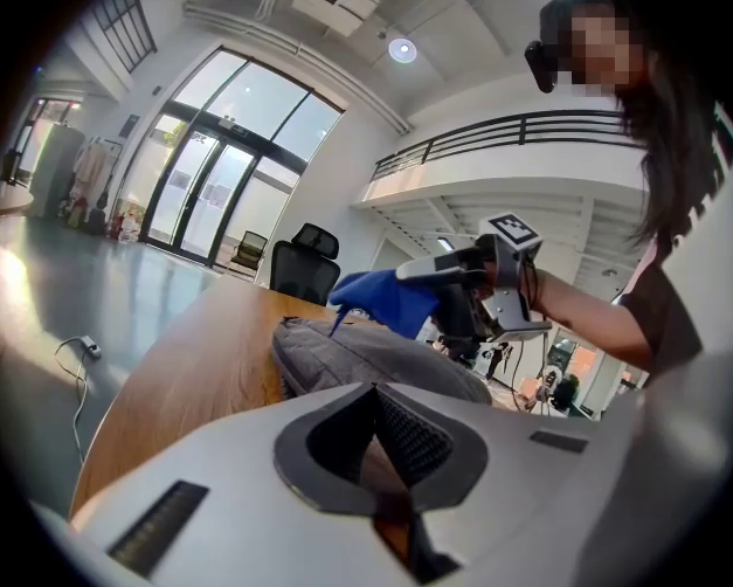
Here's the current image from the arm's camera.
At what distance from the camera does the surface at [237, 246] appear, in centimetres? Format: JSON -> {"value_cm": 289.5}
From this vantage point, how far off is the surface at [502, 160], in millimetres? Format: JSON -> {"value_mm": 1254}
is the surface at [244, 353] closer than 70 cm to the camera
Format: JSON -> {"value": true}
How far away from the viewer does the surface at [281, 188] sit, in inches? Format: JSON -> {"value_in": 124.0}
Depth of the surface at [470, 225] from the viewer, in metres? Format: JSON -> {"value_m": 2.691}
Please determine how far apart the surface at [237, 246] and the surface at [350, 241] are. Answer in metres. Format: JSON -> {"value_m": 2.315}
